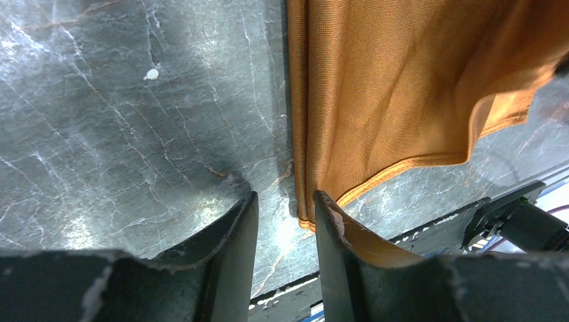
How far back from the spot at pixel <402, 29> is the spot at pixel <353, 144> along the optical axis? Use centimeters. Roughly is fine. Answer in JSON. Answer: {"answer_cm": 3}
How far back from the spot at pixel <189, 37> is the spot at pixel <300, 135> along the optical axis? Use centimeters. Roughly is fine. Answer in JSON. Answer: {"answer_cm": 4}
How far back from the spot at pixel <372, 256> is the spot at pixel <54, 190> along the optical axis? Use centimeters. Roughly is fine. Answer in JSON. Answer: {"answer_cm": 3}
Depth to the spot at pixel <410, 245>, please. Use centimeters. Roughly is fine. Answer in JSON. Answer: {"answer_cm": 31}
Can you measure the spot at pixel <410, 245> to the spot at pixel <372, 256>? Use centimeters. Roughly is fine. Answer in JSON. Answer: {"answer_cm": 27}
